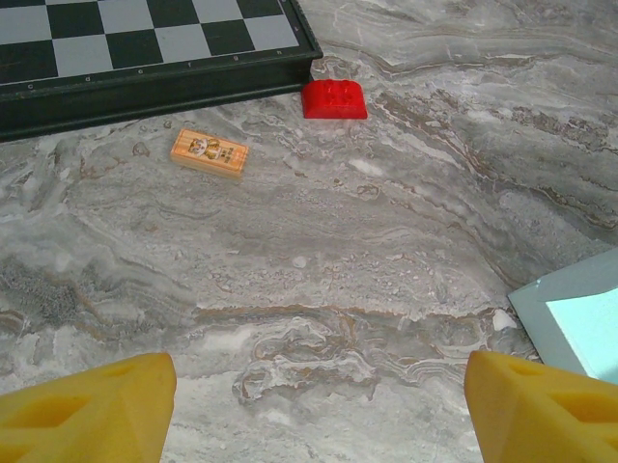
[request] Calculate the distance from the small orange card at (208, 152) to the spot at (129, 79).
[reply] 83 mm
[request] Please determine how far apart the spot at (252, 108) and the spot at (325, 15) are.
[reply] 161 mm
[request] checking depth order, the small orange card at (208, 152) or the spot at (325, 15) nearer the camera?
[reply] The small orange card at (208, 152)
